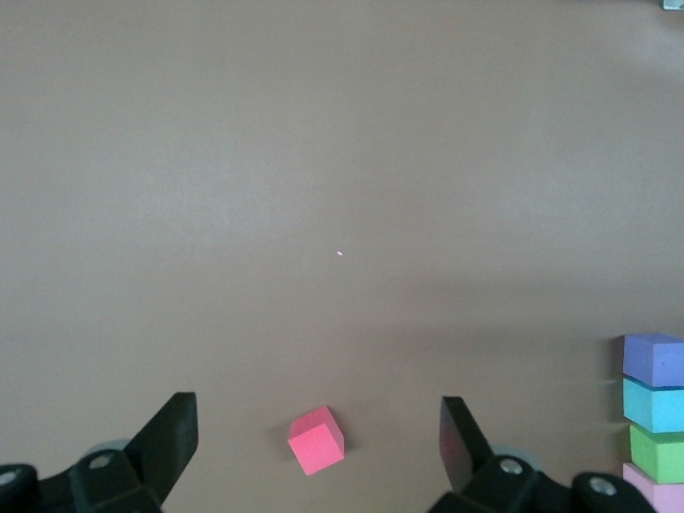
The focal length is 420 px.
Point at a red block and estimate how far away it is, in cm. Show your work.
Position in the image: (315, 441)
Edges: (303, 414), (329, 466)
Size in pixels = sqrt((329 - 303)^2 + (466 - 414)^2) = 58 px
Real size: about 8.2 cm
Depth = focal length * real size / size in pixels = 420 * 8.2 / 58 = 59.4 cm
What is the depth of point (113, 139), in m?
0.608
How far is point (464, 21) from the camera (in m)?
0.606
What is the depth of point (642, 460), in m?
0.622
